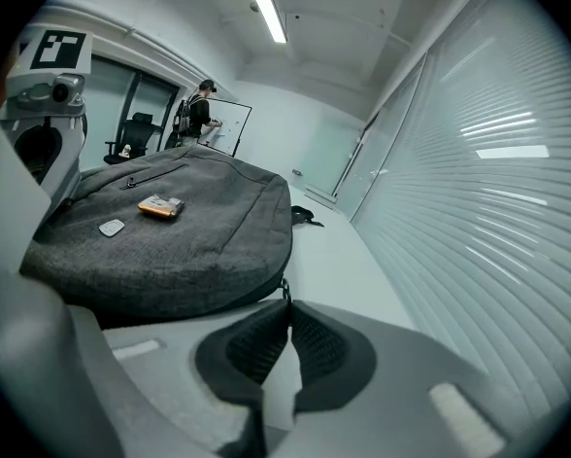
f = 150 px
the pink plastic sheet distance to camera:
not in the image
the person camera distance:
1586 millimeters
